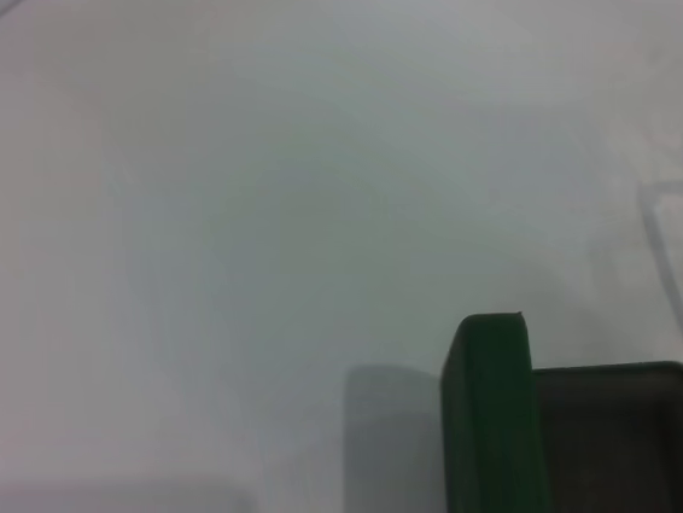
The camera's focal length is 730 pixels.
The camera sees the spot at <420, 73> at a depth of 13.7 inches.
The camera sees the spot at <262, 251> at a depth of 12.6 inches.
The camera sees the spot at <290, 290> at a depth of 12.3 inches.
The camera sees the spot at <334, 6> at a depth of 14.4 inches.
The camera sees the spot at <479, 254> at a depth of 12.3 inches.
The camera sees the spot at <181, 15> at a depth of 14.7 inches.
